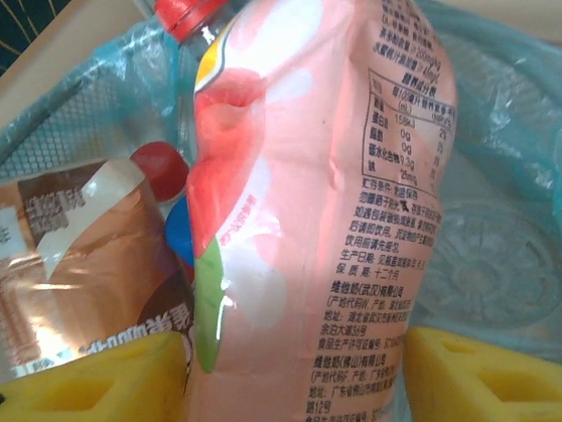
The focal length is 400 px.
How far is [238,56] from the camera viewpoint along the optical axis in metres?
0.090

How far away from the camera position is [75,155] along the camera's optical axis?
211 mm

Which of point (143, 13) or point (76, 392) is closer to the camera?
point (76, 392)

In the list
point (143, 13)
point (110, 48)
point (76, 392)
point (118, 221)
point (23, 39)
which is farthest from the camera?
point (143, 13)

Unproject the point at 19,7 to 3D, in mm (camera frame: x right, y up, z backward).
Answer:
(-392, 305, -588)

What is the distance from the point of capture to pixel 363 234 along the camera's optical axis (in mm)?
78

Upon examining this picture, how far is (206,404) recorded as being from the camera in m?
0.079

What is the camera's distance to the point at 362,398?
81mm

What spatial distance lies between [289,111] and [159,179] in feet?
0.456

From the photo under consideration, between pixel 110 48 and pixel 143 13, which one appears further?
pixel 143 13

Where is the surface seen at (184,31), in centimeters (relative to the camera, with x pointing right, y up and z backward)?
(-4.0, 7.4, -16.2)

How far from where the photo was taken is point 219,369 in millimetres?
78

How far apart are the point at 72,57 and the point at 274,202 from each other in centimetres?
74.0

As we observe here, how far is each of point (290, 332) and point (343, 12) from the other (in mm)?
65

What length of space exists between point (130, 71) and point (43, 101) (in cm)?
4.4

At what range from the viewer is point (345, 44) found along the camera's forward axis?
7.9cm

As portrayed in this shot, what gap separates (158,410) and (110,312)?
4.7 centimetres

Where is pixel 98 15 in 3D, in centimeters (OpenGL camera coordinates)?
(-32.0, 34.2, -68.5)

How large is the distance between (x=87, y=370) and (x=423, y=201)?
7.4cm

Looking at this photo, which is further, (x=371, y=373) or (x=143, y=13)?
(x=143, y=13)

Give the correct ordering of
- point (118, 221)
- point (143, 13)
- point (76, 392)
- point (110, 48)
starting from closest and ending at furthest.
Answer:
point (76, 392)
point (118, 221)
point (110, 48)
point (143, 13)

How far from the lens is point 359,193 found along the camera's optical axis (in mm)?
77

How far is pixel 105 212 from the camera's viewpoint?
0.118 metres
